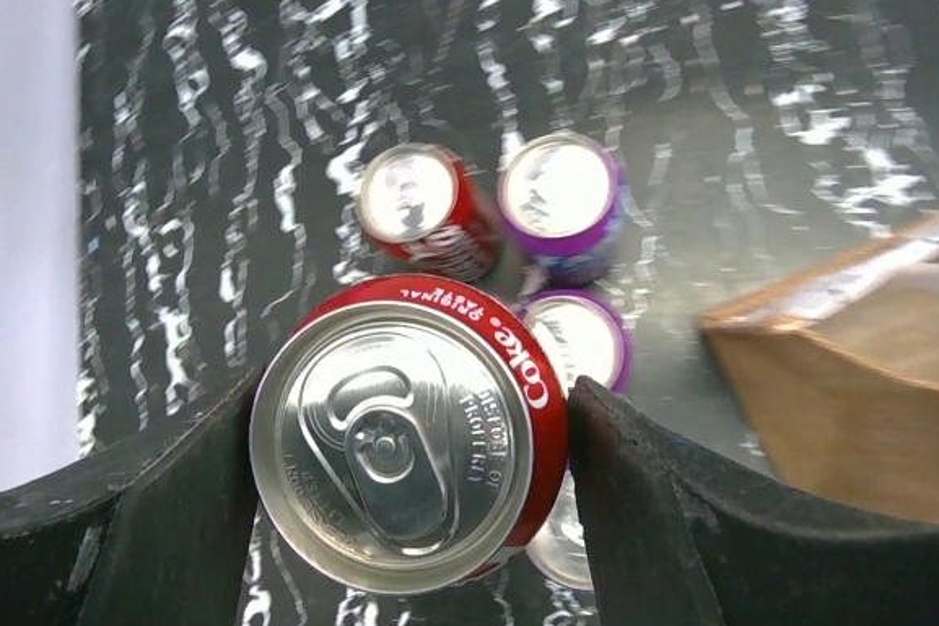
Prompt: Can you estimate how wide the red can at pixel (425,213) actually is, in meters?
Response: Best guess: 0.061 m.

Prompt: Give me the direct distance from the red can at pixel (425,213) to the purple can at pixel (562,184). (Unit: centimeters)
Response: Roughly 7.1 cm in a straight line.

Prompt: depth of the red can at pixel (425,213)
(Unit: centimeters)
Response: 33.5 cm or so.

